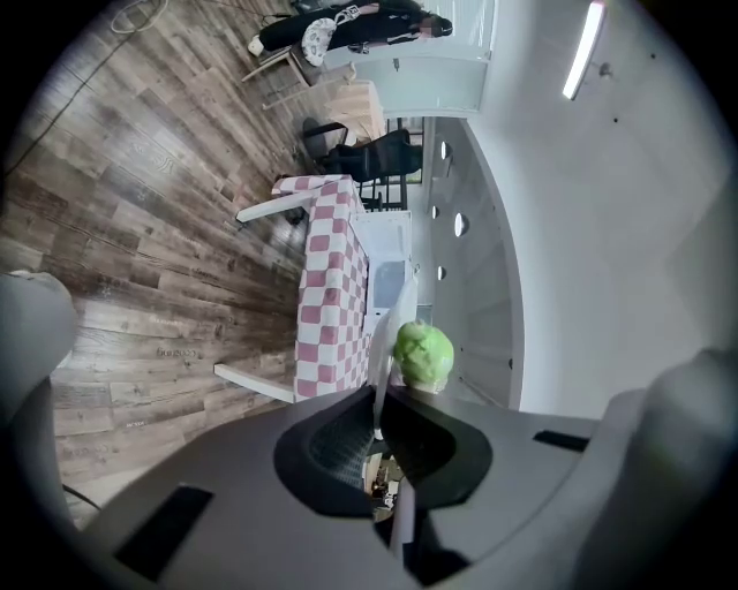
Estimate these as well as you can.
The point at x=418, y=382 sits 9.6 cm from the camera.
The range from the camera to the point at x=429, y=251 is 617.5 cm.
From the lens, the point at x=231, y=287 is about 86.8 cm away.
The distance from the camera to the point at x=275, y=338 comes out to 124.7 cm.
In the real scene, the point at x=429, y=251 and the point at x=275, y=338 are separated by 608.4 cm, point to point.
The point at x=300, y=376 has a depth from the camera of 57.0 cm.
